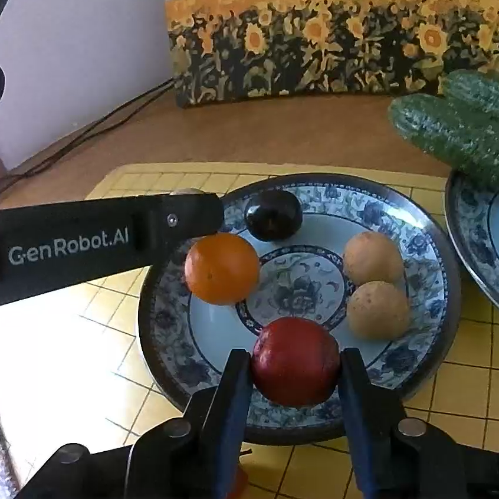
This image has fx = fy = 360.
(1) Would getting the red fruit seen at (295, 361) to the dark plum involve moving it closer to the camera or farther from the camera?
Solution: farther
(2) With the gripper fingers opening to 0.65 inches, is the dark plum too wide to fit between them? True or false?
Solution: true
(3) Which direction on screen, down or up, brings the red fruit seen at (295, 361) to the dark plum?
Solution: up
